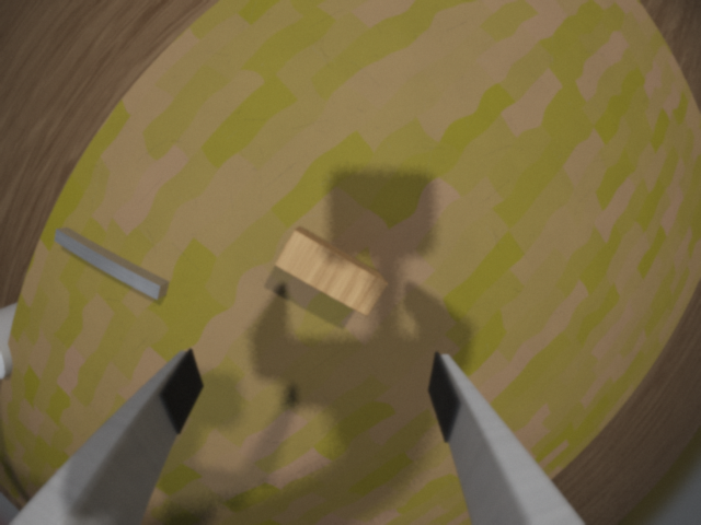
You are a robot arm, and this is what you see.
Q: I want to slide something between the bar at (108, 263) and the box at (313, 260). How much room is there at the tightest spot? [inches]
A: ~4 inches
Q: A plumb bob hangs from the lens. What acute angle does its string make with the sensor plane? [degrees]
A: ~79 deg
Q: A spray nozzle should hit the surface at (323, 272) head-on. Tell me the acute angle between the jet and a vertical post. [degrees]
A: ~0 deg
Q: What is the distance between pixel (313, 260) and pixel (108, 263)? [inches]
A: ~7 inches
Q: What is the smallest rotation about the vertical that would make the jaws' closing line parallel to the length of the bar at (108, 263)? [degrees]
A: ~23 deg
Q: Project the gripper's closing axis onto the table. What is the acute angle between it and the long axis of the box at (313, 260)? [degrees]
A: ~31 deg
